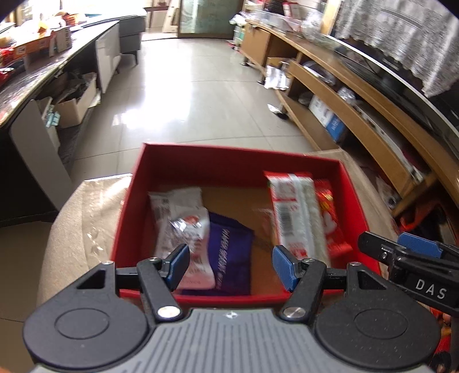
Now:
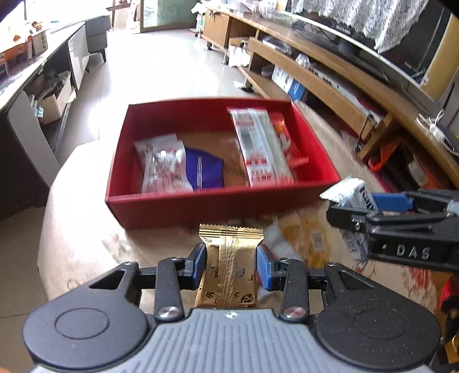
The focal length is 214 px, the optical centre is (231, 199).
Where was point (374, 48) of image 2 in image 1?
[422, 90]
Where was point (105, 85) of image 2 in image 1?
[133, 90]
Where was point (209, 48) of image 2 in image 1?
[246, 63]
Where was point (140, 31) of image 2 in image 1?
[177, 37]
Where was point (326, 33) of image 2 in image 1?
[370, 64]
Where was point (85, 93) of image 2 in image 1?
[112, 96]
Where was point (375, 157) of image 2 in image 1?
[409, 214]
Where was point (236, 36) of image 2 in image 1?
[275, 55]
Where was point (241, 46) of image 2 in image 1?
[280, 68]
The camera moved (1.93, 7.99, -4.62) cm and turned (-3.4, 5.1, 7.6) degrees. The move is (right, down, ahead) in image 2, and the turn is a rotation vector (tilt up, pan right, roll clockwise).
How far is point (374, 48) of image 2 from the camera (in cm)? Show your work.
Same point in image 1: (422, 90)
Lens distortion: too large to triangulate
Estimated depth ≈ 46.9 cm
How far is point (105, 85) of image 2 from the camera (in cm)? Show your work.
Same point in image 1: (133, 90)
Lens distortion: too large to triangulate
Estimated depth ≈ 92.9 cm
